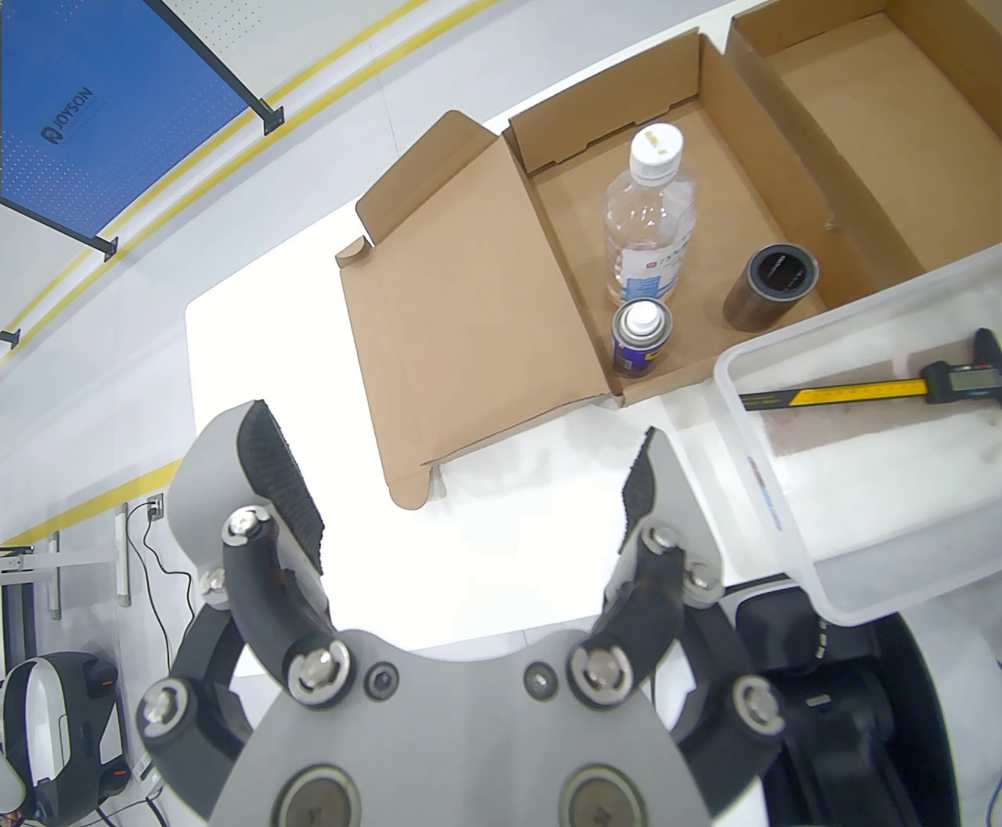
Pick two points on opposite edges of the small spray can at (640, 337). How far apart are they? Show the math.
Physical size ≈ 4.2 cm
Edge pixels: (612, 337), (669, 337)
Size in pixels = 669 - 612 = 57 px
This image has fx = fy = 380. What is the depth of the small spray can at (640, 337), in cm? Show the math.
Distance = focal length · physical size / size in pixels = 380 · 4.2 / 57 = 28.0 cm
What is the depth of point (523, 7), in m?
1.512
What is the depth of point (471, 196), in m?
0.409
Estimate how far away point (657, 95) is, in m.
0.380
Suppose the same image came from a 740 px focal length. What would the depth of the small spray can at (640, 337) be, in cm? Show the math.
Distance = focal length · physical size / size in pixels = 740 · 4.2 / 57 = 54.5 cm
